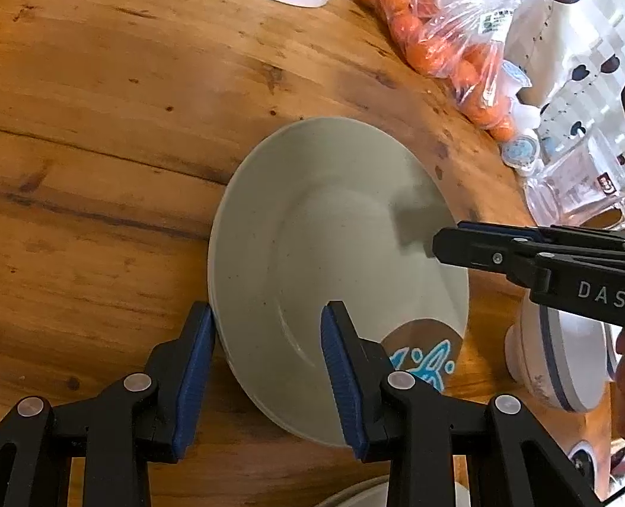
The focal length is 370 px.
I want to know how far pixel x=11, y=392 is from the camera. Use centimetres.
9.0
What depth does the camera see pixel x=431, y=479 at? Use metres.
0.054
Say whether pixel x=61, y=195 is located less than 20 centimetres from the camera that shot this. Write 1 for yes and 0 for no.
1
